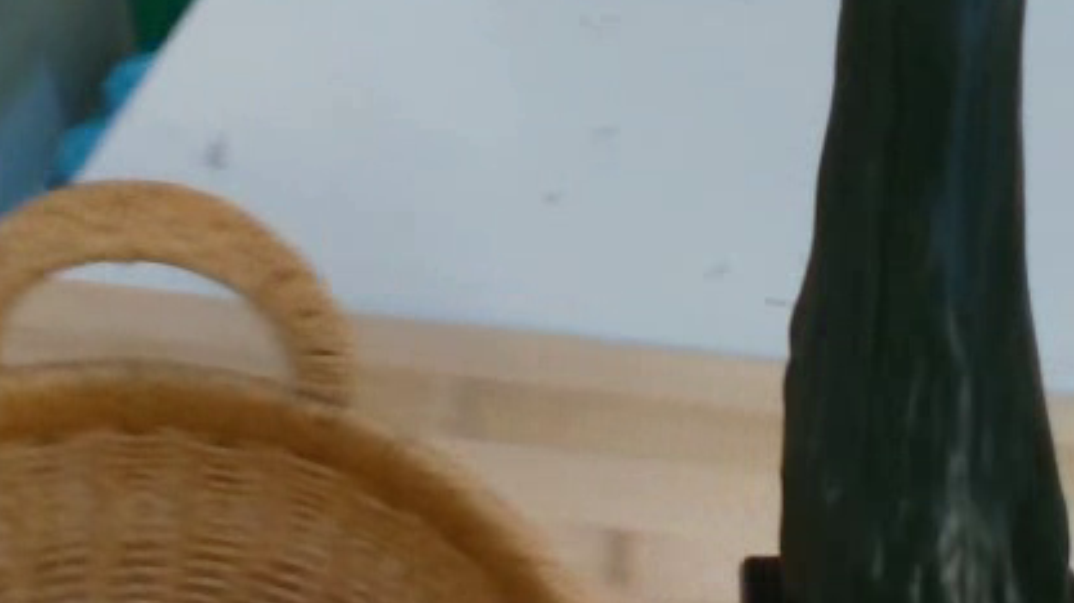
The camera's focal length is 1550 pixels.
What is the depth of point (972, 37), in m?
0.158
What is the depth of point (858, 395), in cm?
15.3
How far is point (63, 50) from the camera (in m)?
0.892
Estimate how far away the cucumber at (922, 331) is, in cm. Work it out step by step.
Real span ≈ 2.4 cm
Edge pixels: (790, 341), (1031, 324)
Span in pixels = √((1031 − 790)² + (341 − 324)²) = 242 px
Depth = focal length × real span ÷ span in pixels = 1550 × 2.4 ÷ 242 = 15.4 cm
